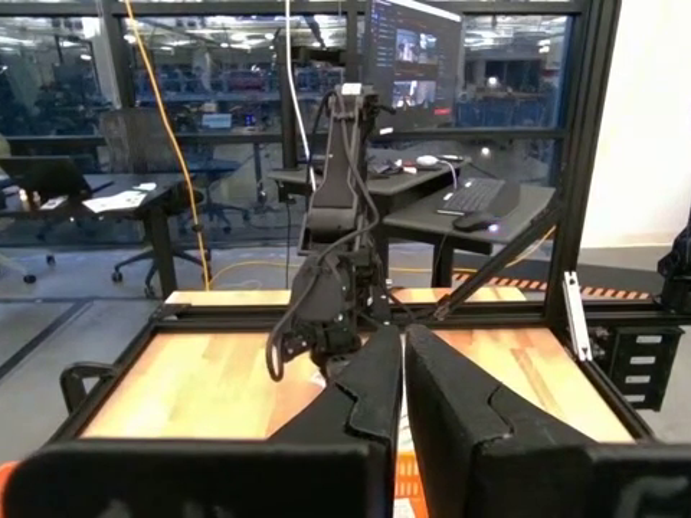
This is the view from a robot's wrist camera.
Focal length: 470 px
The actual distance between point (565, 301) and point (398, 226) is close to 516 millimetres.
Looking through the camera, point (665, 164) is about 3264 millimetres away.
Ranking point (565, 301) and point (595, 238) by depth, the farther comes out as point (595, 238).
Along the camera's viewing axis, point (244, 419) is 609 millimetres out.
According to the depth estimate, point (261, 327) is 831 millimetres from the camera.
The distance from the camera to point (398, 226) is 1190 millimetres.
